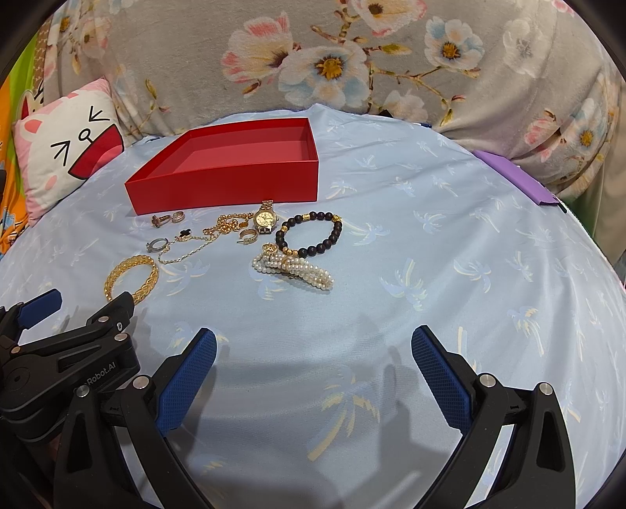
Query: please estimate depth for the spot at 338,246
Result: 0.215 m
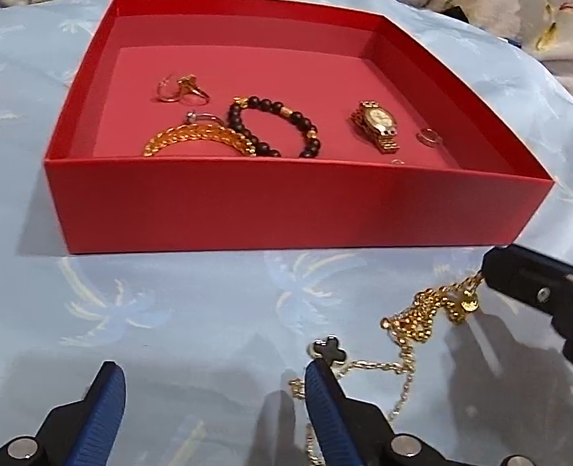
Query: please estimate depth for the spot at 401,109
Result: 0.307 m
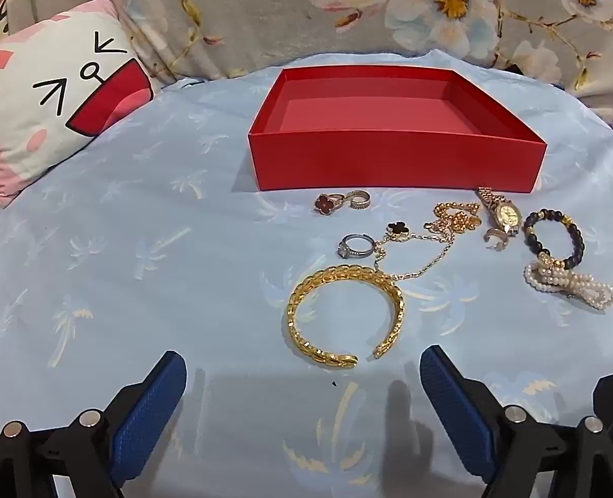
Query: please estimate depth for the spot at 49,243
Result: 0.227 m
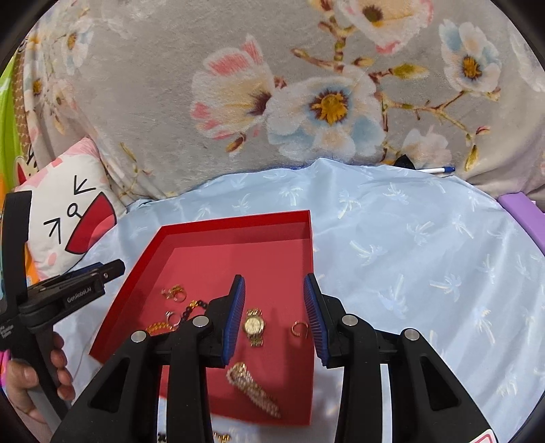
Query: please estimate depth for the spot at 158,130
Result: 0.375 m
